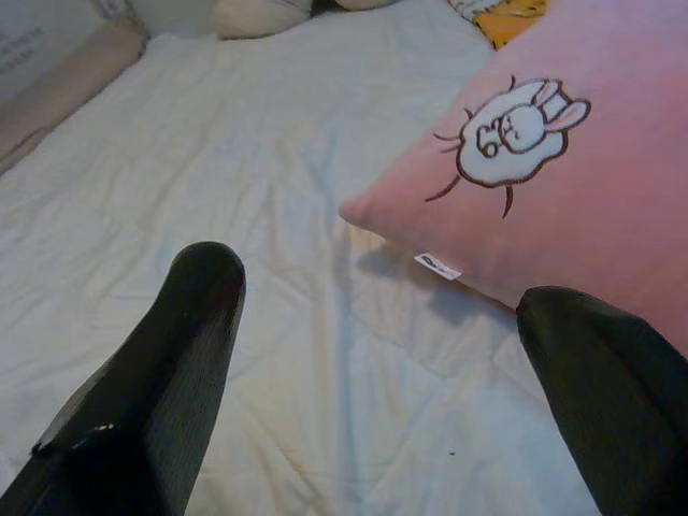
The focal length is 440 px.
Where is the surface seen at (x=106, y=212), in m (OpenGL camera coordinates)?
(-0.284, 0.057, -0.518)

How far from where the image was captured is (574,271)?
0.776 feet

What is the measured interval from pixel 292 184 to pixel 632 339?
17.31 inches

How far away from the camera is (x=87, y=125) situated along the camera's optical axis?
2.599ft

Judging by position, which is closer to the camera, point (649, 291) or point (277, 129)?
point (649, 291)

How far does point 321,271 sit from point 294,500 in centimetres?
17.4

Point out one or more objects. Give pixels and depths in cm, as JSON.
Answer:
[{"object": "small rabbit drawing", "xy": [514, 129], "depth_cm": 25.8}]

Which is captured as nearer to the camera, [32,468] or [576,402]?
[32,468]

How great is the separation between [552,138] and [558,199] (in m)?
0.04

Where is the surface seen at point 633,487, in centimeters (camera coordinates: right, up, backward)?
(4.3, -3.4, -6.8)

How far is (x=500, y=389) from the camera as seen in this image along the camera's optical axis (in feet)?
0.89

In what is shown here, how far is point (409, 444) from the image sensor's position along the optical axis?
260mm

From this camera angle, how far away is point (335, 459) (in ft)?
0.85

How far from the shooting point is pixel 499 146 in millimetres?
259

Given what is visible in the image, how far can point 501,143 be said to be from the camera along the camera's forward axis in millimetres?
259

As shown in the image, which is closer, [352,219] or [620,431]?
[620,431]

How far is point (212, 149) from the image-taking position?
23.50 inches

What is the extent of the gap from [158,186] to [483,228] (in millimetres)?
430
